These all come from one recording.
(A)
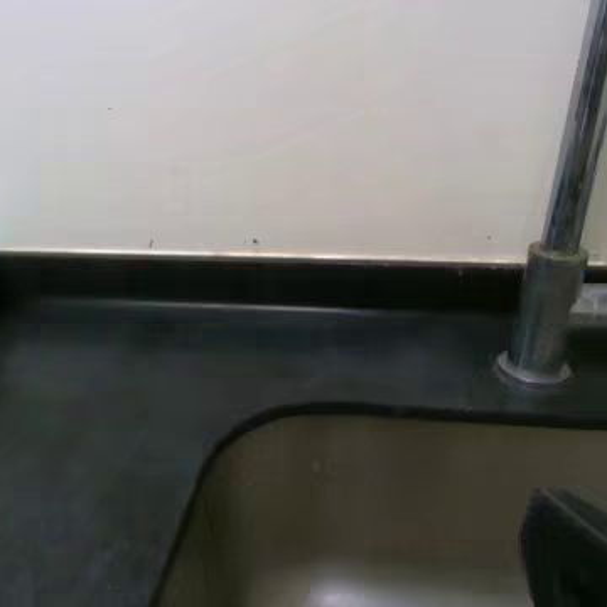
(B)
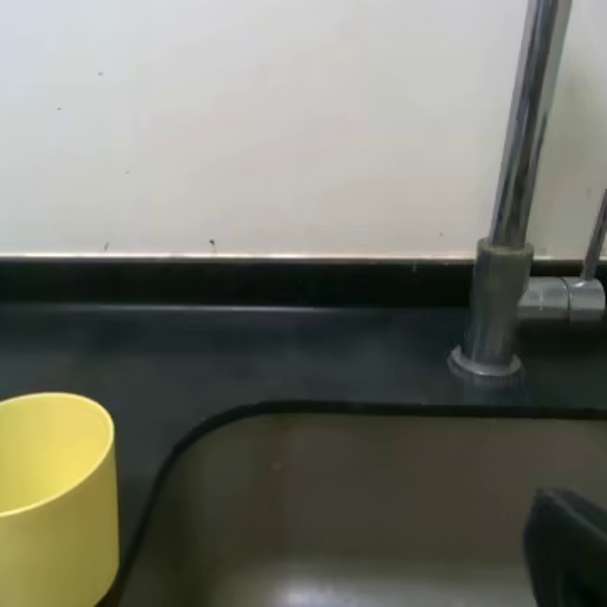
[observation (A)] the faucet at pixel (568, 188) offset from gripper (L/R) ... 19 cm right
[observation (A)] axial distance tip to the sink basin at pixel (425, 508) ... 20 cm
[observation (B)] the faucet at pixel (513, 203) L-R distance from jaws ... 16 cm right
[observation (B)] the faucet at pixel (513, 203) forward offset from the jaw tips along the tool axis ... 28 cm
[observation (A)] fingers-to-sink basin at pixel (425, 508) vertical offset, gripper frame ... 23 cm down
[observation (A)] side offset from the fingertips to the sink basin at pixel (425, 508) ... 12 cm right
